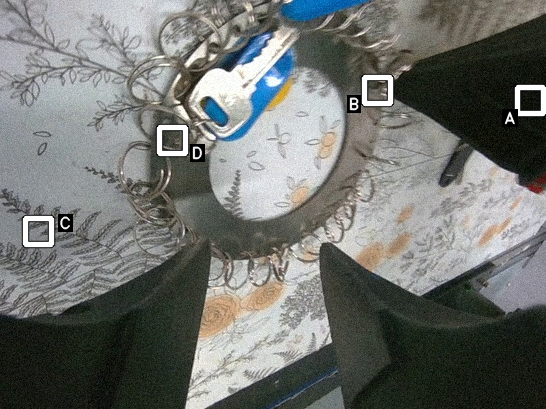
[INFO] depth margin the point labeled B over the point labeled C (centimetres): 6.0
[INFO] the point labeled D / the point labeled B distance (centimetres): 12.1
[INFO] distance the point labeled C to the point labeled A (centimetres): 22.2
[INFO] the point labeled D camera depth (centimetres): 14.2
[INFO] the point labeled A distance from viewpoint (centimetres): 15.3
